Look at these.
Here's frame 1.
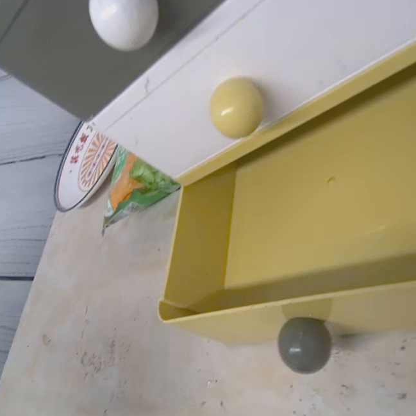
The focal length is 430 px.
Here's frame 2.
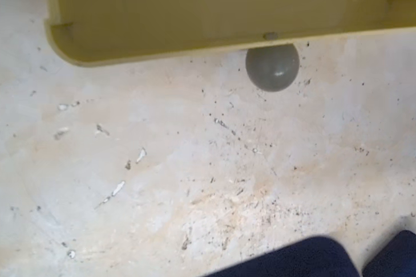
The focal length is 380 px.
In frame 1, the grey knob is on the right.
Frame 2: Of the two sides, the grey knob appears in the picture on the right.
